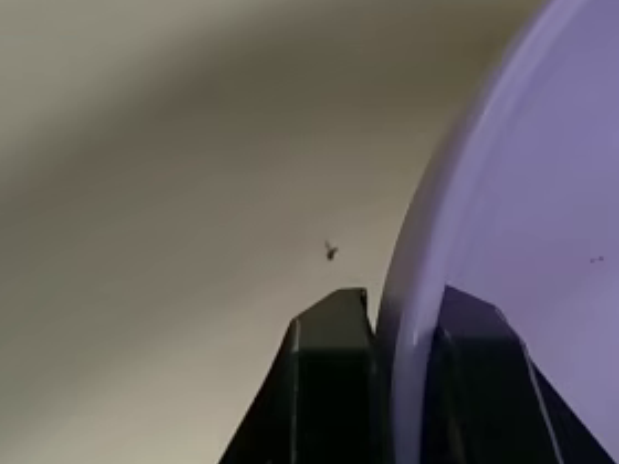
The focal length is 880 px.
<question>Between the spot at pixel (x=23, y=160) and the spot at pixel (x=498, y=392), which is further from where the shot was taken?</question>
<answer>The spot at pixel (x=23, y=160)</answer>
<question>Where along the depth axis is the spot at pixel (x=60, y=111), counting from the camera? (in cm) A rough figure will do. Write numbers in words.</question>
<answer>Twenty-six centimetres</answer>
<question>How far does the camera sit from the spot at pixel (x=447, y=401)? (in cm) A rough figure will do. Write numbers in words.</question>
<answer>Seven centimetres</answer>
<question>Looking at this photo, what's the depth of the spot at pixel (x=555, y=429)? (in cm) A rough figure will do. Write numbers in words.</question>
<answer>Seven centimetres</answer>
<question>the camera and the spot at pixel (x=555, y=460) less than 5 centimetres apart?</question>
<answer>No</answer>
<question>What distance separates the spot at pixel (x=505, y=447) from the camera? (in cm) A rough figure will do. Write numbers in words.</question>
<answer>Seven centimetres</answer>
